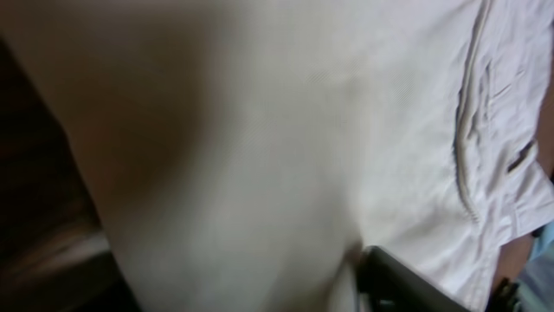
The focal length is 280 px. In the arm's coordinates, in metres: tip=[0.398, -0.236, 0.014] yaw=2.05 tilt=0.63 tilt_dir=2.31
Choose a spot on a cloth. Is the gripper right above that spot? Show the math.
Cloth: at (295, 129)
Spot straight below the gripper: (273, 254)
Offset right in the picture ≈ 0.017 m
Offset up in the picture ≈ 0.040 m
Picture right, in the arm's axes = (cos(yaw), sin(yaw)) = (cos(2.05), sin(2.05)) = (-0.461, 0.887)
Picture up, in the arm's axes = (-sin(yaw), cos(yaw)) = (-0.887, -0.461)
Move = offset right × picture right + offset up × picture up = 0.017 × (-0.461, 0.887) + 0.040 × (-0.887, -0.461) = (-0.043, -0.003) m
Target = tip + move = (0.398, -0.236) + (-0.043, -0.003) = (0.355, -0.239) m
Distance to move = √((-0.043)² + (-0.003)²) = 0.043 m
Lined up (within 0.02 m)? 0.043 ≥ 0.02, so no
